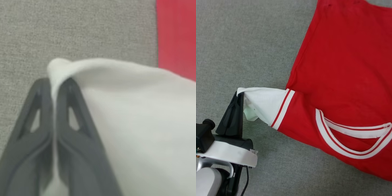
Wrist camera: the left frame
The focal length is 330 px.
Between the spot at pixel [195, 127] and the spot at pixel [3, 90], which is at greater depth?
Answer: The spot at pixel [3, 90].
Depth comparison between the spot at pixel [33, 160] and the spot at pixel [172, 143]: which is farther?
Answer: The spot at pixel [172, 143].
Which is nearest the camera out of the spot at pixel [102, 180] and the spot at pixel [144, 136]?
Answer: The spot at pixel [102, 180].
I'd like the distance from the camera to the spot at pixel [82, 81].
Answer: 10.5 centimetres.
